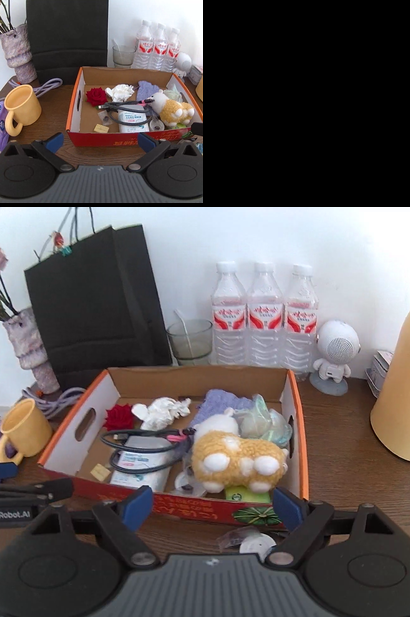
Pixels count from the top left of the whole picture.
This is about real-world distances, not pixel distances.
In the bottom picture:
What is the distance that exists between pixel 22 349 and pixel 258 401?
53.7 cm

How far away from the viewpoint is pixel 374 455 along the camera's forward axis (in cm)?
28.4

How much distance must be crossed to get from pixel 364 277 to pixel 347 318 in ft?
0.311

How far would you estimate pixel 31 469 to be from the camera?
1.113 ft

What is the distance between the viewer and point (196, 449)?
0.245 metres

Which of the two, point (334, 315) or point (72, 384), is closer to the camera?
point (334, 315)

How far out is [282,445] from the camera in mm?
290

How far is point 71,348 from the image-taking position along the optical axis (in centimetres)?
41.2

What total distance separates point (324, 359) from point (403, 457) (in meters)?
0.227

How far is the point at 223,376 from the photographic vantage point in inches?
14.80

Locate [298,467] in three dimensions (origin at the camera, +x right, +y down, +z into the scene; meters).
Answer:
(0.096, 0.055, 0.221)

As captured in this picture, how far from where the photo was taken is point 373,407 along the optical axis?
1.111 ft

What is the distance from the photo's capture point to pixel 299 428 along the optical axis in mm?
250

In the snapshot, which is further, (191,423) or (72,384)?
(72,384)

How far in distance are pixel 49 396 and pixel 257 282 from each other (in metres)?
0.547

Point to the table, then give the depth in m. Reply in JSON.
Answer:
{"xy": [345, 460], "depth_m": 0.289}

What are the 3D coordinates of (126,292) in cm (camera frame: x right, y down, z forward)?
(-12.1, -18.6, 31.5)

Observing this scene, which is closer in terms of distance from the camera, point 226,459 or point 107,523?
point 107,523
